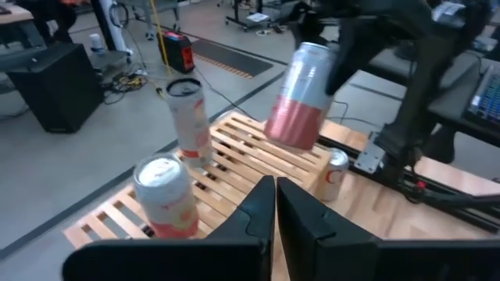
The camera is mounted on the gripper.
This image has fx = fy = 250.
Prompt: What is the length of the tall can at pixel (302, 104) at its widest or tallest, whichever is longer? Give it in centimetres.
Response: approximately 12.1 centimetres

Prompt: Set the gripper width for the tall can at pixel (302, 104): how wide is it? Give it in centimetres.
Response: approximately 5.9 centimetres

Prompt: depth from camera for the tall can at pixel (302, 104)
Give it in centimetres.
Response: approximately 28.1 centimetres

